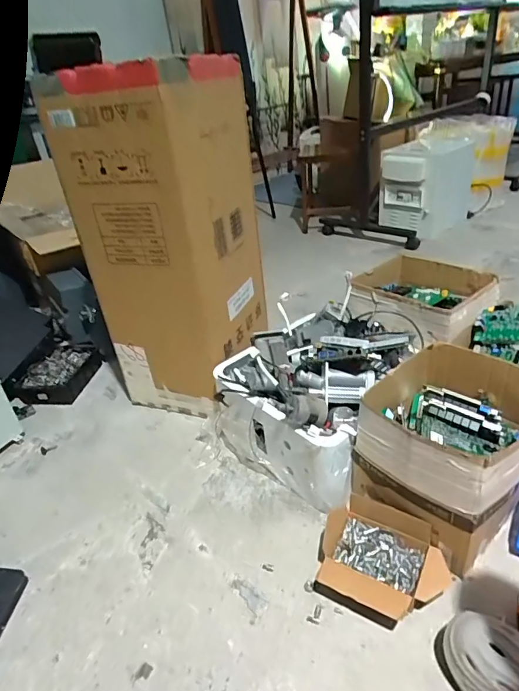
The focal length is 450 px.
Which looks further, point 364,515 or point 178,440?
point 178,440

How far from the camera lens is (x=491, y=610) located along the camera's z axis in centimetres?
75.7

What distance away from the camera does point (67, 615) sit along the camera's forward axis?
836 millimetres

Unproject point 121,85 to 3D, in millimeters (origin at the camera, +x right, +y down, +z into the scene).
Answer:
(-255, -479, 826)

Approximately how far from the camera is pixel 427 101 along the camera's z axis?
85.76 inches

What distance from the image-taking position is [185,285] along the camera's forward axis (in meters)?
1.040

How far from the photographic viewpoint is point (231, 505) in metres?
1.003

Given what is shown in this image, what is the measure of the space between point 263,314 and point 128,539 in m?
0.722

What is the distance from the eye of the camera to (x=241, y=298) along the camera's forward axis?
1.206 meters

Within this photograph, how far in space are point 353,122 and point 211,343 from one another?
62.86 inches

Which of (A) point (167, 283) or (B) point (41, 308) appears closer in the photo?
(A) point (167, 283)

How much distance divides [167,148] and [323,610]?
0.903m

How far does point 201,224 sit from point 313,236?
54.12 inches

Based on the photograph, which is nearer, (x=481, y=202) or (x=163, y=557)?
(x=163, y=557)

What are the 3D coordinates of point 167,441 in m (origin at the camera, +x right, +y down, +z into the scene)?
(-0.244, 0.255, 1.194)

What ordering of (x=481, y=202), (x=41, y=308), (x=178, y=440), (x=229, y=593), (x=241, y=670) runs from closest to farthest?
(x=241, y=670), (x=229, y=593), (x=178, y=440), (x=41, y=308), (x=481, y=202)

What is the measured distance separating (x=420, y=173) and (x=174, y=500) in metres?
1.644

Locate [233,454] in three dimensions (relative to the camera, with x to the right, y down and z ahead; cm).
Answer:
(-6.6, 27.5, 112.9)

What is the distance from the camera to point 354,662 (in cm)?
71.3

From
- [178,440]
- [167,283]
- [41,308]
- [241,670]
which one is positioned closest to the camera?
[241,670]

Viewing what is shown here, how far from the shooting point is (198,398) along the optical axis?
1229 millimetres

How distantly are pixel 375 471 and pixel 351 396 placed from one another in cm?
15.6

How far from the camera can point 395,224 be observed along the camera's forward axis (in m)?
2.106
